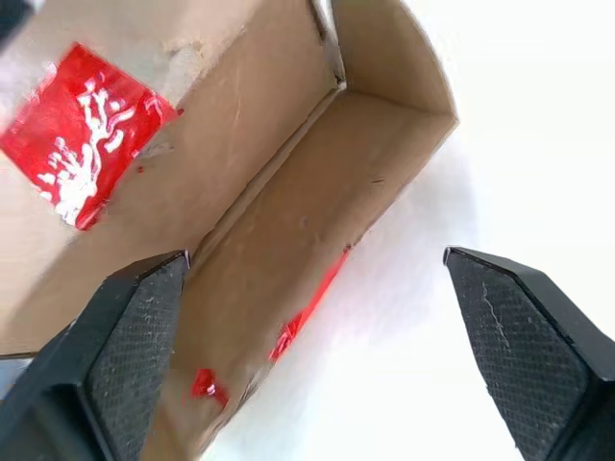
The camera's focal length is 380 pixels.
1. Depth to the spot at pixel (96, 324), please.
6.3 centimetres
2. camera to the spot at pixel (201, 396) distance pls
12.4 centimetres
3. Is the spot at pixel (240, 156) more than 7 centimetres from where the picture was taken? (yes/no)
Yes
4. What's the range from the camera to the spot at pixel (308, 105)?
15.6 centimetres
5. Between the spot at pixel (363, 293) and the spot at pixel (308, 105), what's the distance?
8.4 centimetres
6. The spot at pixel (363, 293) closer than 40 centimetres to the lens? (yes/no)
Yes
